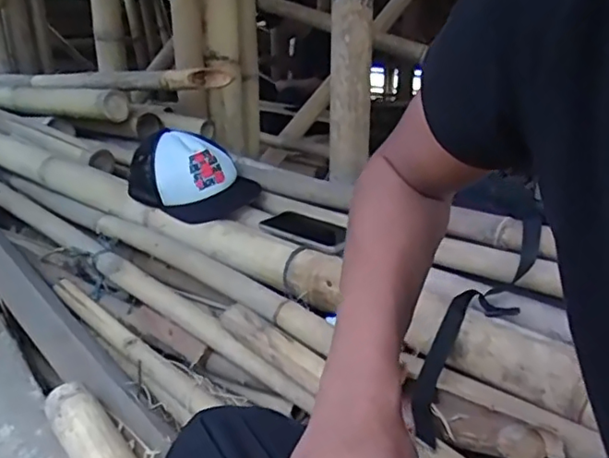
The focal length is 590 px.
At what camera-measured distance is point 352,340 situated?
1.258 ft

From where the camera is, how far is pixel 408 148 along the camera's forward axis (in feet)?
1.508

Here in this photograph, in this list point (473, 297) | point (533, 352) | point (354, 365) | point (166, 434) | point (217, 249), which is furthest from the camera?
point (217, 249)

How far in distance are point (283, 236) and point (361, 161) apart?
0.338 m

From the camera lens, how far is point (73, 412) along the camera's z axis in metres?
0.623

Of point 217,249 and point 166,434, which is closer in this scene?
point 166,434

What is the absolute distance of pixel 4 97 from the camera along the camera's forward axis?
1.581m

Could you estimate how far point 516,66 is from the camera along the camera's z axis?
270 mm

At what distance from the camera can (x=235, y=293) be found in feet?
2.906

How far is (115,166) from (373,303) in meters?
1.066

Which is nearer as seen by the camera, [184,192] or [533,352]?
[533,352]

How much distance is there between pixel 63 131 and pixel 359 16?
0.796 m

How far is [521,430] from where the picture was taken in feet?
2.108

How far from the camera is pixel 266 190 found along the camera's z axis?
106.9 centimetres

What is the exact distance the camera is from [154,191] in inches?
41.21

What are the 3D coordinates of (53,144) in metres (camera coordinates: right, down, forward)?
(-0.561, -0.189, 1.315)

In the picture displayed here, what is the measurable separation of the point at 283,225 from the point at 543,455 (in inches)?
19.59

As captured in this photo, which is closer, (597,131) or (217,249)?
(597,131)

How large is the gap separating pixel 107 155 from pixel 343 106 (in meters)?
0.527

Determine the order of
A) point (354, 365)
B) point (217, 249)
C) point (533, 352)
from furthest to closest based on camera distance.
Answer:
point (217, 249)
point (533, 352)
point (354, 365)

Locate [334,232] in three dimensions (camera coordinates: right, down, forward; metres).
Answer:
(0.046, 0.005, 0.909)

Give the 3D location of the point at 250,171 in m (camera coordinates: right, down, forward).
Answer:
(-0.103, -0.110, 1.121)

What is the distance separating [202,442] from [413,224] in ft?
0.791
